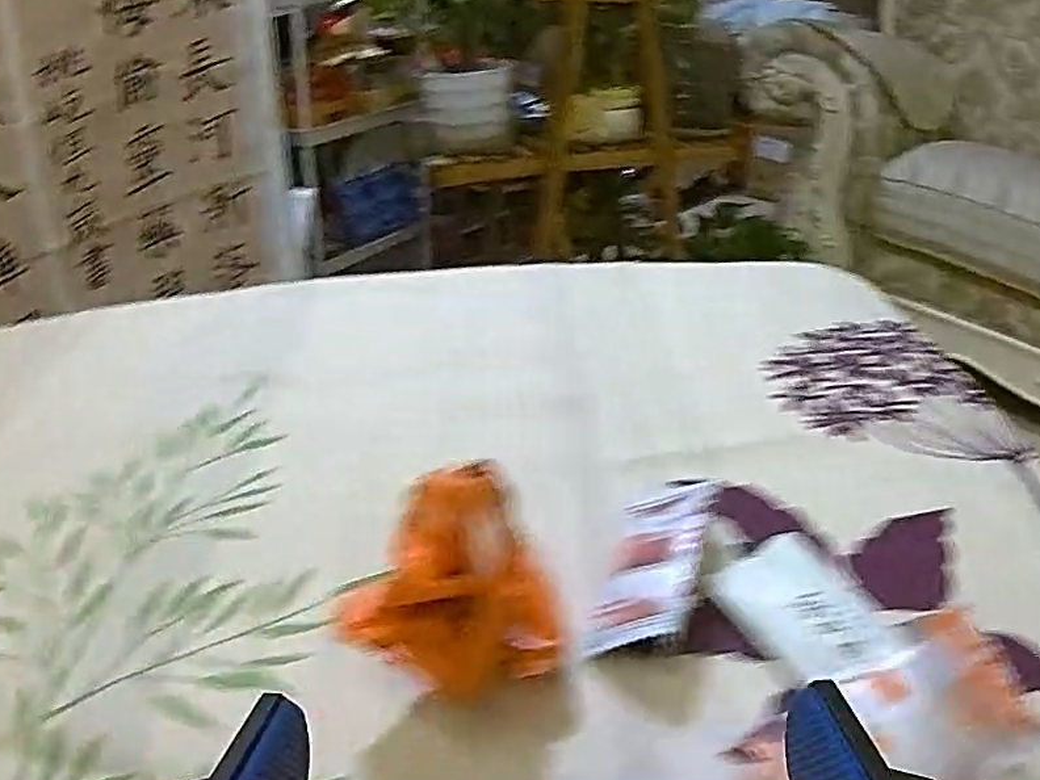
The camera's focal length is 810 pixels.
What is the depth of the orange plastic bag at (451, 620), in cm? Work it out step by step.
Physical size: about 4.5 cm
Edges: (403, 517), (483, 690)
Size in pixels = sqrt((483 - 403)^2 + (690 - 517)^2) = 191 px
Depth = focal length * physical size / size in pixels = 810 * 4.5 / 191 = 19.1 cm
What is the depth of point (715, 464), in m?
0.29
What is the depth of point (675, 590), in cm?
21.0
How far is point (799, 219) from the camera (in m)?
1.56
